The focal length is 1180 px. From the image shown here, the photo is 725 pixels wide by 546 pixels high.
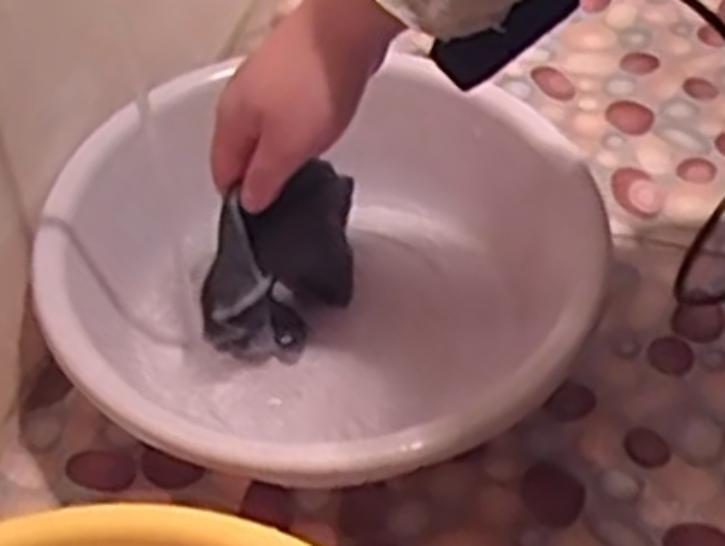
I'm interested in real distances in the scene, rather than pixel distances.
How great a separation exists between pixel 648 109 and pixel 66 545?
20.78 inches

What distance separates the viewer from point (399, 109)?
2.275 feet

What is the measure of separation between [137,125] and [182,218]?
0.061 metres

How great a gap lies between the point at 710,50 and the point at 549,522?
0.426 meters

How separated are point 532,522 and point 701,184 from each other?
28.0 cm

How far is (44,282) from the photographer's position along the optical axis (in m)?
0.567

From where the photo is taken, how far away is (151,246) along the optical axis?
0.668m

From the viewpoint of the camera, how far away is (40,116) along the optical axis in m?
0.607

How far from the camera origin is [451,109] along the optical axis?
69.4 cm

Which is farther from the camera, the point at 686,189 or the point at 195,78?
the point at 686,189

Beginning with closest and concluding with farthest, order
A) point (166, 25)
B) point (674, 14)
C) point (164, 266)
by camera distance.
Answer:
point (164, 266) < point (166, 25) < point (674, 14)

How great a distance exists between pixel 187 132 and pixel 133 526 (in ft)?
0.906

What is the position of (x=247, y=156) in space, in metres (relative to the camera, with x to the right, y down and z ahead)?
(-0.056, -0.057, 0.571)

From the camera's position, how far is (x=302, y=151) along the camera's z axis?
557mm

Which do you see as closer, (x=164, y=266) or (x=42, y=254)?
(x=42, y=254)

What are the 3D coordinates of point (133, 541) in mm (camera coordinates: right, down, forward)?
(-93, 109, 477)

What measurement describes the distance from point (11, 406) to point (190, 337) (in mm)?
110

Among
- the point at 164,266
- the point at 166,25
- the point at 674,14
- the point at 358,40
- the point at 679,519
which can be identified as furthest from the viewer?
the point at 674,14

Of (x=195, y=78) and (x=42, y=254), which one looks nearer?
(x=42, y=254)

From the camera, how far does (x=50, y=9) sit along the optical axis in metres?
0.595

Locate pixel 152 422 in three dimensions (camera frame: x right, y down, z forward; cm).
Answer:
(-9.4, 6.7, 52.6)

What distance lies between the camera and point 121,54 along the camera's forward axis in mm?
690

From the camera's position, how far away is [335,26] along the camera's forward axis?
53.8 cm
